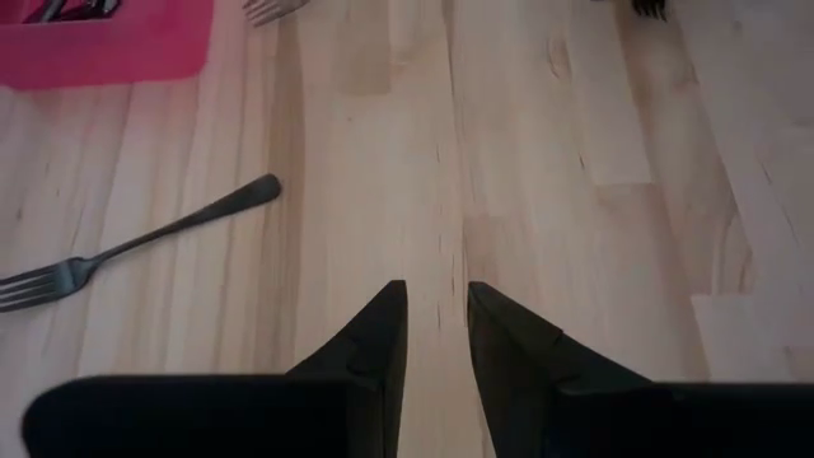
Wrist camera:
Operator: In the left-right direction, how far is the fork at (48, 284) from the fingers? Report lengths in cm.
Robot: left by 25.7 cm
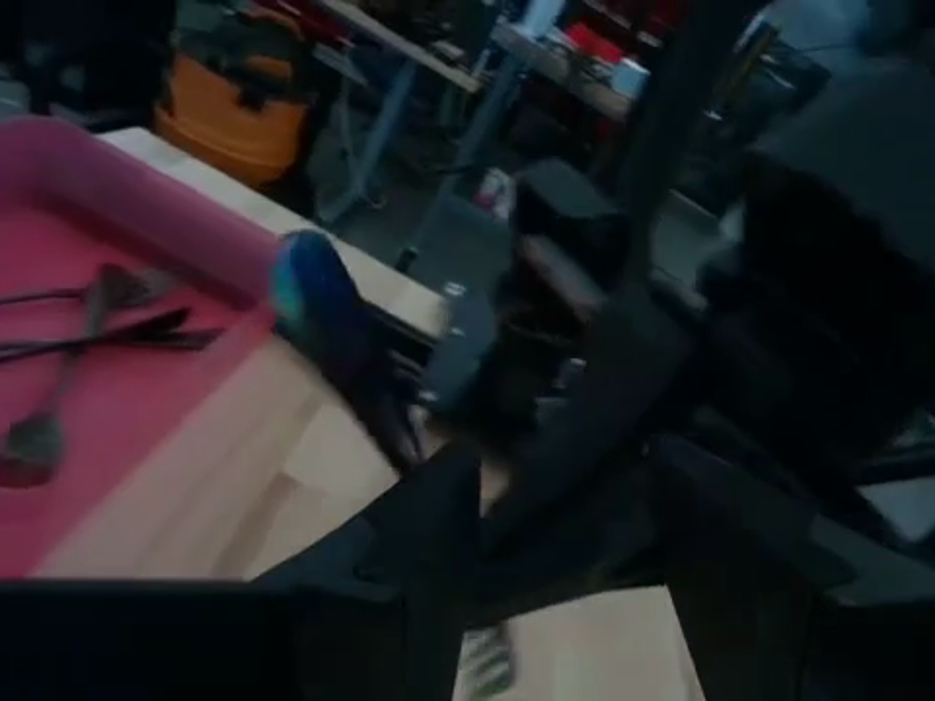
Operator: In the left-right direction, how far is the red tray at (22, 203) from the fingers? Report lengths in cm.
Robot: left by 32.4 cm
